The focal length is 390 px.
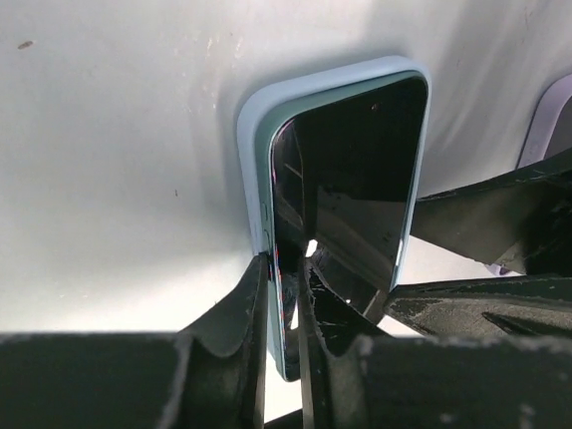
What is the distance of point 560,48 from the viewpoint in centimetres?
19.1

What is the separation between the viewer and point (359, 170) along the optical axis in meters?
0.143

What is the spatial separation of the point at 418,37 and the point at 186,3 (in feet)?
0.283

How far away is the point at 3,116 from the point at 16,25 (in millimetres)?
21

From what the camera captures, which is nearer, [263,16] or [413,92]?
[263,16]

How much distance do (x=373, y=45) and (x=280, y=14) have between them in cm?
3.9

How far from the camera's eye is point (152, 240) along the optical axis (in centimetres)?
13.2

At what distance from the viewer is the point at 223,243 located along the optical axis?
149 millimetres

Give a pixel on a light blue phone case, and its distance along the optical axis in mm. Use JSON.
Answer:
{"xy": [250, 126], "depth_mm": 119}

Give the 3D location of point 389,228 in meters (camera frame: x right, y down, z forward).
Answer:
(0.045, 0.006, 0.171)

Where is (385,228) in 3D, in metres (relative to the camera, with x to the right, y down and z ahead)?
(0.043, 0.006, 0.170)

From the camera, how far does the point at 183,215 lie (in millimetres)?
133

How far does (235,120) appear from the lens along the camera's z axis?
0.405 ft

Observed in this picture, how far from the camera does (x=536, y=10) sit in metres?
0.167

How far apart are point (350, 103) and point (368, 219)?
0.180 ft

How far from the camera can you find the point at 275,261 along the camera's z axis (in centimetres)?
14.5

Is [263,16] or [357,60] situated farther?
[357,60]

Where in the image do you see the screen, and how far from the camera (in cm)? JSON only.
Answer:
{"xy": [360, 166], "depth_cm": 14.2}

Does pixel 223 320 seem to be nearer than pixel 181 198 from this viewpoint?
Yes
